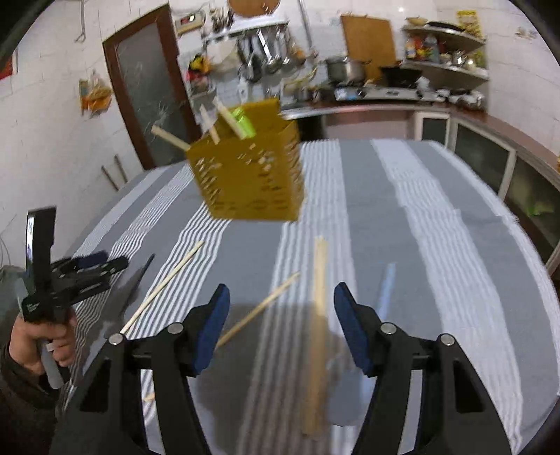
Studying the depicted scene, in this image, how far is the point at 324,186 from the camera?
35.5 cm

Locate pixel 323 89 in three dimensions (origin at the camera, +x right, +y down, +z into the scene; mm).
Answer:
(272, -884, 1124)

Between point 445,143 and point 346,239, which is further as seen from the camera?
point 445,143

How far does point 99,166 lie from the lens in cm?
124.7

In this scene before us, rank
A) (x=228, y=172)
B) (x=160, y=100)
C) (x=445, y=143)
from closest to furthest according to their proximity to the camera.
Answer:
(x=228, y=172)
(x=445, y=143)
(x=160, y=100)

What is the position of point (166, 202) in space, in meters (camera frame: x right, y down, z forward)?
(-0.258, -0.062, 0.436)

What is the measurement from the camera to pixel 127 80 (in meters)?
1.071

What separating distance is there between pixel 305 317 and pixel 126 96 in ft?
6.500

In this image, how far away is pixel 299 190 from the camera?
1.035 ft

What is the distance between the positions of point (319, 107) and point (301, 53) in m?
0.588

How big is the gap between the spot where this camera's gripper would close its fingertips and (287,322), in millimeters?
80

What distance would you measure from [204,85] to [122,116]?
843 mm

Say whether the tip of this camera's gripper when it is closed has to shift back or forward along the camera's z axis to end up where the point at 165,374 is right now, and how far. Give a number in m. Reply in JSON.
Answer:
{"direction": "back", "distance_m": 0.079}

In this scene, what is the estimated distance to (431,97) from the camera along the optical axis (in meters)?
0.906

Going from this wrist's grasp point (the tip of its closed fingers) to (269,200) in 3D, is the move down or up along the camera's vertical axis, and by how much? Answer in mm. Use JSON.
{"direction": "up", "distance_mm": 77}

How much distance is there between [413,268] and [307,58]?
5.118ft

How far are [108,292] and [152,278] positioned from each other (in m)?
0.101

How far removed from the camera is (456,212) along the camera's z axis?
23.9 cm

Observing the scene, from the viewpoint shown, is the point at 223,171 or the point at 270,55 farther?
the point at 270,55

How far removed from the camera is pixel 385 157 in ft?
1.324

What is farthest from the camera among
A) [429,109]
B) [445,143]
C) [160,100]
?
[160,100]

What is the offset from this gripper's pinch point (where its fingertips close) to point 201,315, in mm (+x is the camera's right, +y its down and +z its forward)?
(-36, 1, -44)

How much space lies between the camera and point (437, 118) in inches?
37.11

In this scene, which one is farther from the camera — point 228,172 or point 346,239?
point 228,172

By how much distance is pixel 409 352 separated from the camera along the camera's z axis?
58mm

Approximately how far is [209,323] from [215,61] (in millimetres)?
1494

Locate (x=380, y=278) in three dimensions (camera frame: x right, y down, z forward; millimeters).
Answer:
(104, 50, 203)
